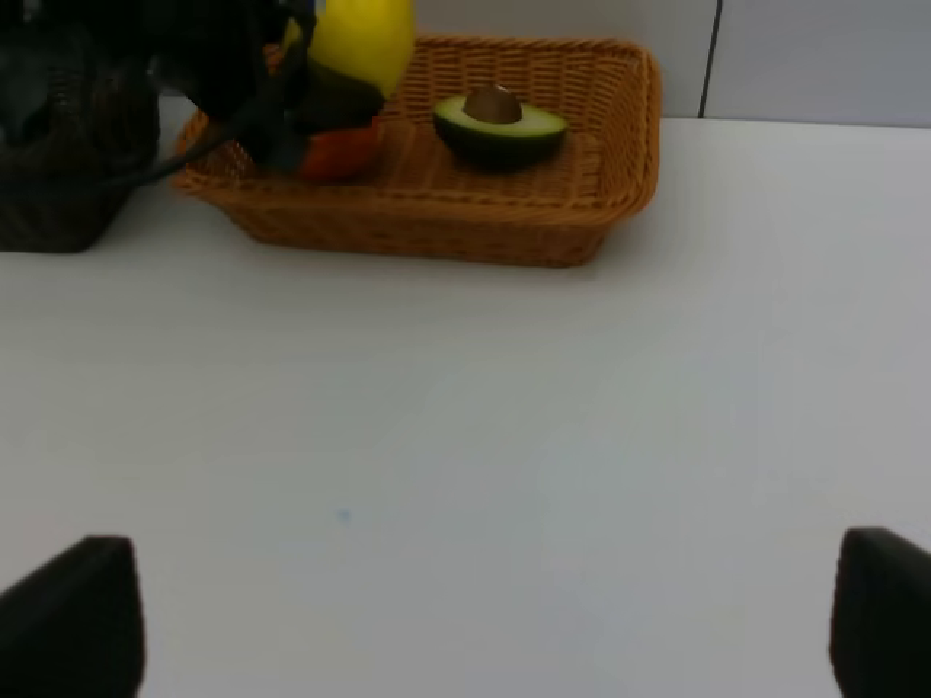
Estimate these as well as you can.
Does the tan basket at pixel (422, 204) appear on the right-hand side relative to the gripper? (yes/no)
no
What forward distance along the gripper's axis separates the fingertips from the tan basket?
Approximately 39.2 centimetres.
